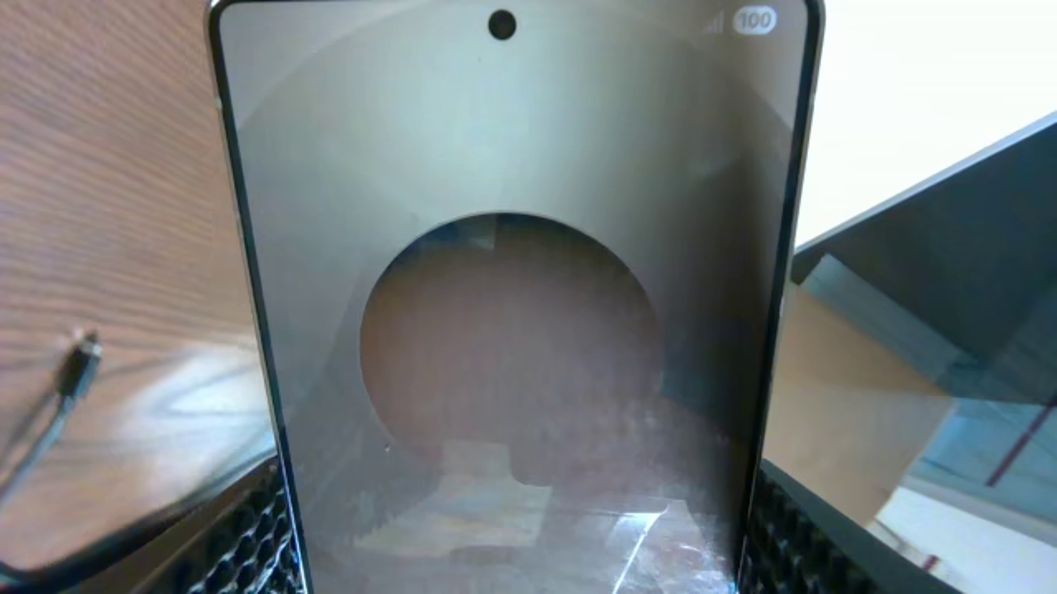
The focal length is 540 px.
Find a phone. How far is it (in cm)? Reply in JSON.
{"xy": [519, 159], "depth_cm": 7.6}
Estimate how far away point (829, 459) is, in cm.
97.6
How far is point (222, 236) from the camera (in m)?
0.296
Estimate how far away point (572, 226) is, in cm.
7.9
